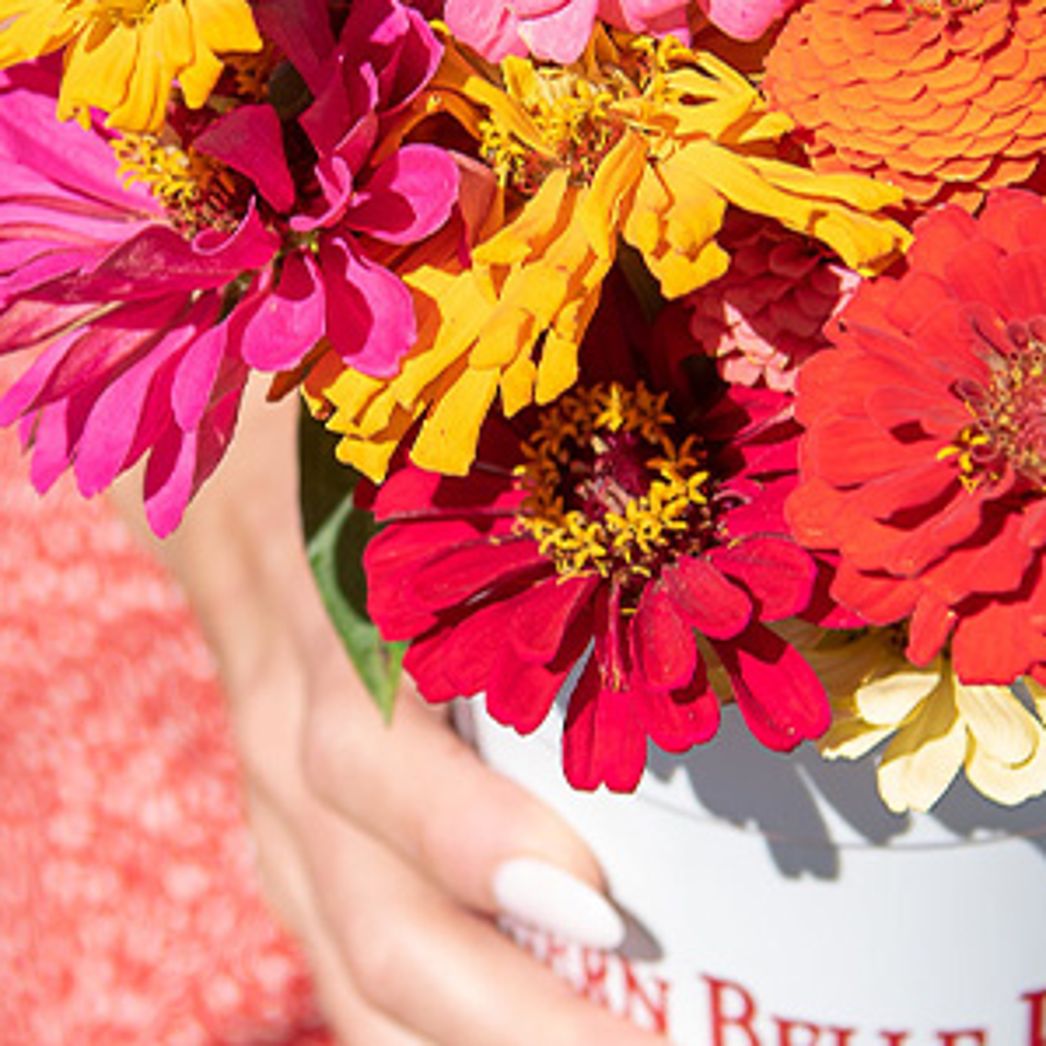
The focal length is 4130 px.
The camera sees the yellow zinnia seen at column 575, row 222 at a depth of 47 centimeters.
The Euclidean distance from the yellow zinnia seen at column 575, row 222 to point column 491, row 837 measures 17 centimeters.
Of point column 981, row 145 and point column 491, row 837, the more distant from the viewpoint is point column 491, row 837.
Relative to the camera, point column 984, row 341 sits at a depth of 47 centimeters.
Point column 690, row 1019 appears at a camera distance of 63 centimeters.
